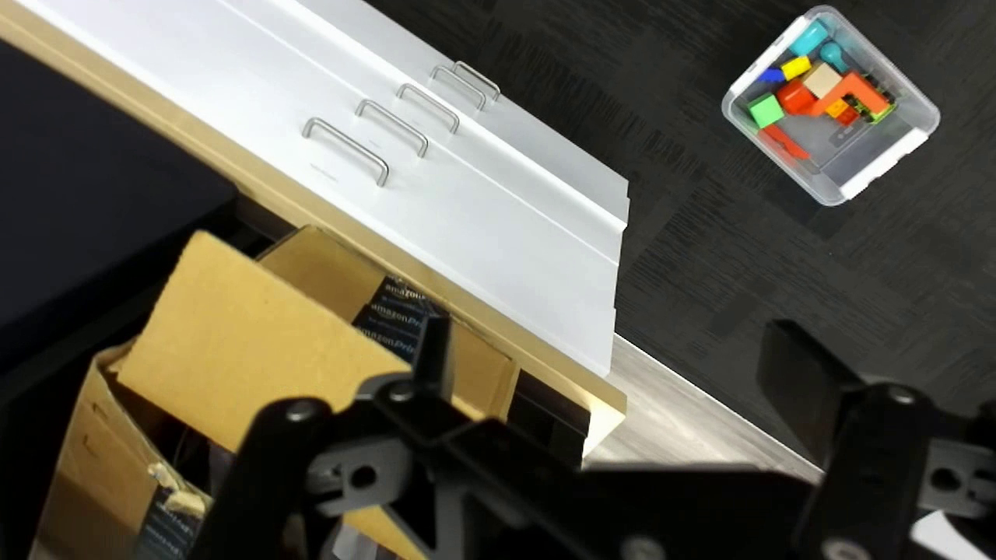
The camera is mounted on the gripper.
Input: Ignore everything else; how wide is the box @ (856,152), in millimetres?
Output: 336 millimetres
